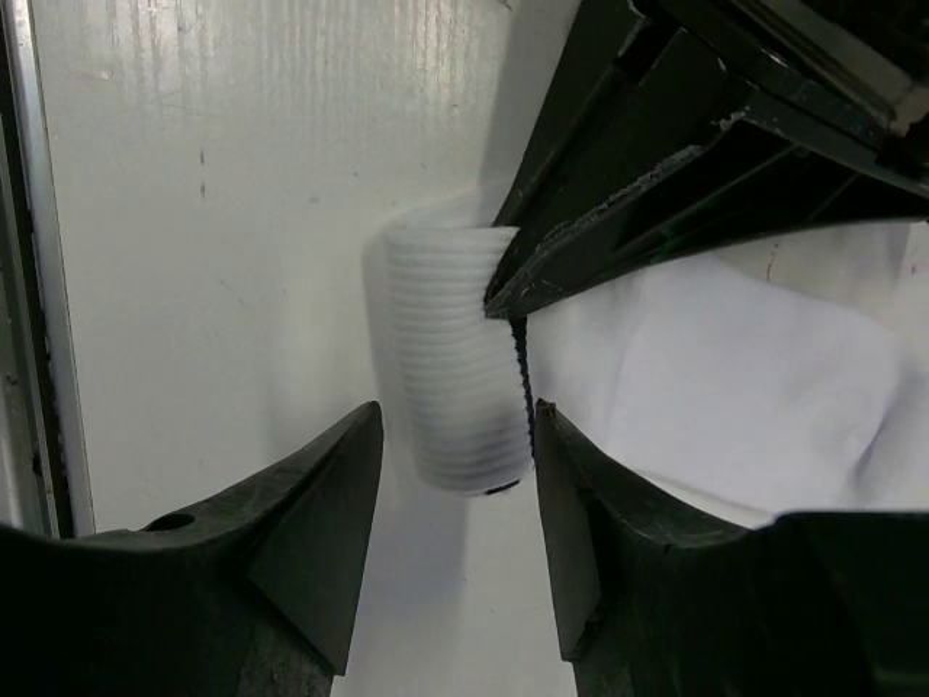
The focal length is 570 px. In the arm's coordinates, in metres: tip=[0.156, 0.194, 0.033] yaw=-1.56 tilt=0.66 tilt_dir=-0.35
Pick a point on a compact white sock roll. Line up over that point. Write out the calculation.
Compact white sock roll: at (456, 362)
Spot straight below the gripper: (453, 412)
Error right in the image ≈ 0.001 m
Error up in the image ≈ 0.014 m
Image right, in the arm's axes = (cos(yaw), sin(yaw)) = (cos(-1.56), sin(-1.56)) = (0.011, -1.000)
Image up, in the arm's axes = (-sin(yaw), cos(yaw)) = (1.000, 0.011)
Move = error right × image right + error up × image up = 0.001 × (0.011, -1.000) + 0.014 × (1.000, 0.011) = (0.014, -0.001) m
New position = tip + move = (0.156, 0.194) + (0.014, -0.001) = (0.170, 0.193) m
Length of the move = √(0.014² + (-0.001)²) = 0.014 m
Lined up before the move (within 0.02 m)? 0.014 < 0.02, so yes
